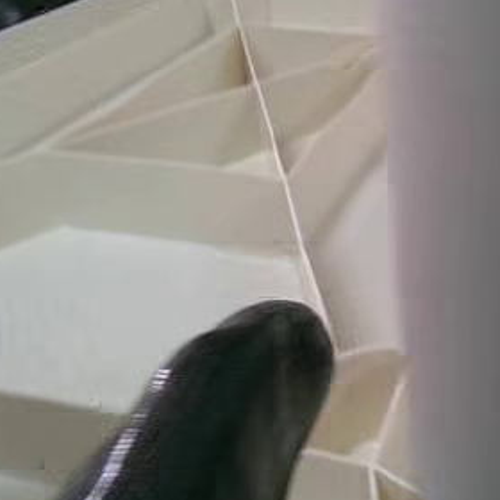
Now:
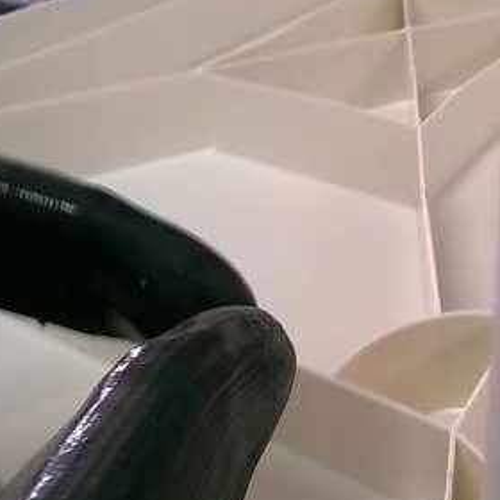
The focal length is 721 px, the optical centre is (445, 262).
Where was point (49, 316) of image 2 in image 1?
out of view
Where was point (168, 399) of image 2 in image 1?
on the gripper
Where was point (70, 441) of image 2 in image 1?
on the gripper
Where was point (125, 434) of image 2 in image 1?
on the gripper
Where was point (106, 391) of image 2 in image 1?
on the gripper
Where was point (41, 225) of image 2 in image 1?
out of view
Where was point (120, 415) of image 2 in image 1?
on the gripper
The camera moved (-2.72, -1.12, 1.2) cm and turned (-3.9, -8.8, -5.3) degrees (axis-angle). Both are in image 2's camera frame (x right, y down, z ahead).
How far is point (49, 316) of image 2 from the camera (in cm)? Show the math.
In image 1: out of view, so can't triangulate
Depth by eye ≈ 11.8 cm
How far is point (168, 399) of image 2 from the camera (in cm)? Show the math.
In image 1: it moves with the camera, so can't triangulate
Depth by eye ≈ 6.9 cm
